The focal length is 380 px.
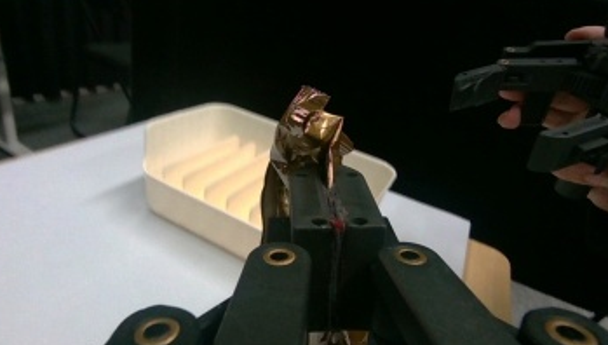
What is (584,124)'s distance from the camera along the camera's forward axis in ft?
0.67

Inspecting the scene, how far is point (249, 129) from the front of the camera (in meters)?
0.45

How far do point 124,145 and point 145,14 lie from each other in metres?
0.96

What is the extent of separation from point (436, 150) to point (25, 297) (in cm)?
82.1

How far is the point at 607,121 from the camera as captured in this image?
0.20 meters

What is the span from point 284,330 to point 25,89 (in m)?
2.45

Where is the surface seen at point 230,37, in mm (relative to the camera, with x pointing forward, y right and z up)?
(1108, -216, 396)

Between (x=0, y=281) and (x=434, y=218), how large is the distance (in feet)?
1.54

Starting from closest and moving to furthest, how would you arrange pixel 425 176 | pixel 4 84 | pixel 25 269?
pixel 25 269, pixel 425 176, pixel 4 84

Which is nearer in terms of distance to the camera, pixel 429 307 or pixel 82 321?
pixel 429 307

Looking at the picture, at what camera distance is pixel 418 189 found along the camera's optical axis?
3.077ft

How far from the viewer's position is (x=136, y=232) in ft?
1.16

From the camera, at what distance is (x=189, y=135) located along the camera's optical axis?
0.42 meters

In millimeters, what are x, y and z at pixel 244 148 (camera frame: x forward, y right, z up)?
(431, -68, 27)

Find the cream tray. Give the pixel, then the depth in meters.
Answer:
(197, 164), 0.375 meters

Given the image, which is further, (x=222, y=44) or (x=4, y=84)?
(x=4, y=84)

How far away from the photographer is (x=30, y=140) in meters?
1.66

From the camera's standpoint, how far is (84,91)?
7.255 ft
